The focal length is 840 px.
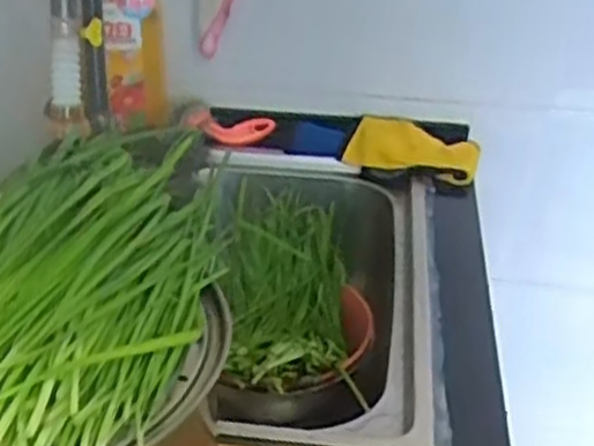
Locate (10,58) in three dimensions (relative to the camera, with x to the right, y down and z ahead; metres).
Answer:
(-0.347, -0.200, 1.025)

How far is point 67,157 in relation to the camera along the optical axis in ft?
2.058

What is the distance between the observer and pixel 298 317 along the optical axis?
1070 millimetres

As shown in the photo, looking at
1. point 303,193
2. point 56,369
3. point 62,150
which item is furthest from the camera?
point 303,193

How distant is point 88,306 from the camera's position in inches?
18.43

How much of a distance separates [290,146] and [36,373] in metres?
0.874

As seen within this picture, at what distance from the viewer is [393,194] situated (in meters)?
1.081

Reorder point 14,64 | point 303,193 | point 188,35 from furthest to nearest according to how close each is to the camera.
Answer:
point 188,35 > point 303,193 > point 14,64

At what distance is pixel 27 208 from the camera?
537 millimetres

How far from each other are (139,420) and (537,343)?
103.6 cm

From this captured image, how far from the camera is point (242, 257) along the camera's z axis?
41.34 inches

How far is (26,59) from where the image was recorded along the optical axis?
1.027 meters

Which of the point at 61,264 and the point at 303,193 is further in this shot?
the point at 303,193

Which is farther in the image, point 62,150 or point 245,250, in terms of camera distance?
point 245,250

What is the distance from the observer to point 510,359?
1.369m

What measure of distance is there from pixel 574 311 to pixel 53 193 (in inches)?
38.77

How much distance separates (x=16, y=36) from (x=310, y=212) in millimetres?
420

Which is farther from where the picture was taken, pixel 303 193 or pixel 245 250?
pixel 303 193

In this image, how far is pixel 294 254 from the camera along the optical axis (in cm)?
104.6

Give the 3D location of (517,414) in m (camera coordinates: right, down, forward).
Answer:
(0.364, 0.317, 1.396)

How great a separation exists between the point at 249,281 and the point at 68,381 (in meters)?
0.651

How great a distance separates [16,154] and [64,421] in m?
0.738

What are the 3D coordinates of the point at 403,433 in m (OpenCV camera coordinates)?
(0.090, 0.177, 0.707)
